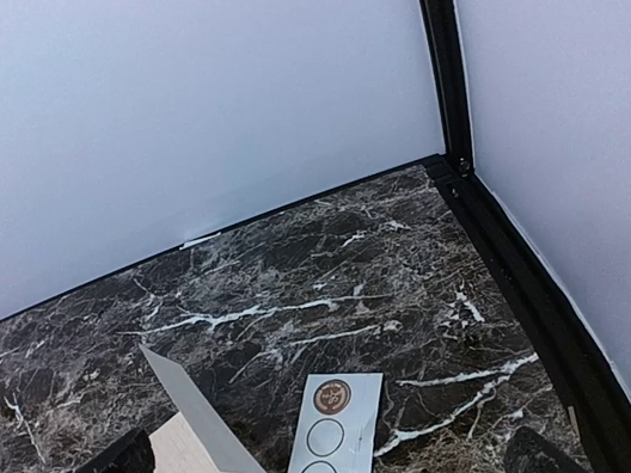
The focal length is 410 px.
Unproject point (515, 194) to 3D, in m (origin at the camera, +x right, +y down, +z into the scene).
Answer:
(0.212, -0.046, 0.398)

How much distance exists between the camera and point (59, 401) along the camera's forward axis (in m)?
0.404

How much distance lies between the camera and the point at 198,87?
0.440 meters

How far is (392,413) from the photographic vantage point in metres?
0.294

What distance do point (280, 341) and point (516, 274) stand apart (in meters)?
0.236

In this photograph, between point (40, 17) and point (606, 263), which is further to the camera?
point (40, 17)

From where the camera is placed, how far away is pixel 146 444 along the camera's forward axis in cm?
9.2

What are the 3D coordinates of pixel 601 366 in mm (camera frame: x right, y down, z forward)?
(229, 102, 261)

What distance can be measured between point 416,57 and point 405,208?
185 millimetres

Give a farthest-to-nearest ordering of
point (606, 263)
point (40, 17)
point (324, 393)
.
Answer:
point (40, 17) > point (324, 393) > point (606, 263)

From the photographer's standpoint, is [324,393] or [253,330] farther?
[253,330]

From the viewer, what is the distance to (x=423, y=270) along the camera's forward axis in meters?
0.386

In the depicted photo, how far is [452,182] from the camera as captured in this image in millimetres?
481

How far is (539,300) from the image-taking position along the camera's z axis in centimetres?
32.4

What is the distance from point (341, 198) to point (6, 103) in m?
0.451

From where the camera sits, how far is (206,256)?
50.9 centimetres

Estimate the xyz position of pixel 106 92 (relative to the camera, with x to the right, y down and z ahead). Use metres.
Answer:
(-0.246, -0.170, 0.421)

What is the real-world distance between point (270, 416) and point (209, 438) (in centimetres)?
9.6

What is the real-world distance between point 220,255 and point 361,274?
0.189 meters

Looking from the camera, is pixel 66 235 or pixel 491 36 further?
pixel 66 235

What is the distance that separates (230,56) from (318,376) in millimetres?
348

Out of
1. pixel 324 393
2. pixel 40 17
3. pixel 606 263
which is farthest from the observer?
pixel 40 17

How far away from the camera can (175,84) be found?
1.418 ft
